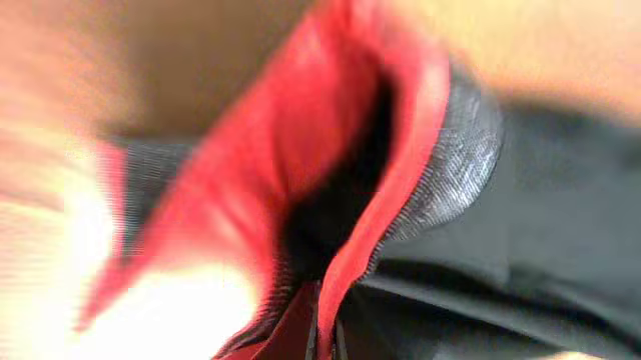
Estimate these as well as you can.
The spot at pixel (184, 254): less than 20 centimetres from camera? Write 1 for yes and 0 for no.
1
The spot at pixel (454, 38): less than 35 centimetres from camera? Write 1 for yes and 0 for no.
1
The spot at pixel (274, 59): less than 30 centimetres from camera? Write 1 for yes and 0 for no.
1
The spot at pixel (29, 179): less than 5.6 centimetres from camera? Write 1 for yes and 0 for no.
0
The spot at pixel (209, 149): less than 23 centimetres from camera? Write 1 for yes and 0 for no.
1
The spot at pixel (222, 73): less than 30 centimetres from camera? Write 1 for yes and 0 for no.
1
